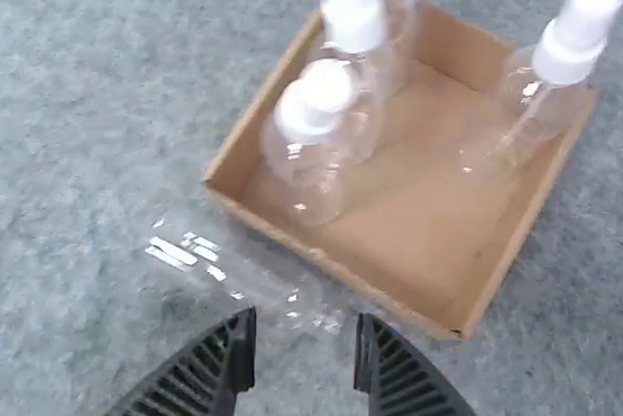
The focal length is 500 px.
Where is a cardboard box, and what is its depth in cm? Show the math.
Location: (428, 244)
Endpoints: (328, 271), (470, 25)
Apparent size = sqrt((470 - 328)^2 + (271 - 25)^2) = 284 px
True size ≈ 18.1 cm
Depth = focal length * true size / apparent size = 500 * 18.1 / 284 = 31.9 cm
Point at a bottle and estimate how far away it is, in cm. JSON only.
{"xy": [555, 70], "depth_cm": 23.3}
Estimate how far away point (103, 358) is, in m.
0.31
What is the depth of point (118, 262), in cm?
33.4
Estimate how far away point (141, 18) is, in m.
0.39
